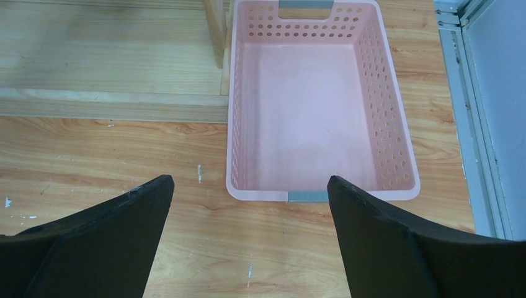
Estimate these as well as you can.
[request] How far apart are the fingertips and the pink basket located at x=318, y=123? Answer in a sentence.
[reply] From the end effector fingertips to the pink basket it is 27.3 centimeters.
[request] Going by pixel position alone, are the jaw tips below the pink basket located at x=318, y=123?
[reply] Yes.
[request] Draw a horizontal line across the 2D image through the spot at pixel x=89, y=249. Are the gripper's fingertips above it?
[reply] Yes.
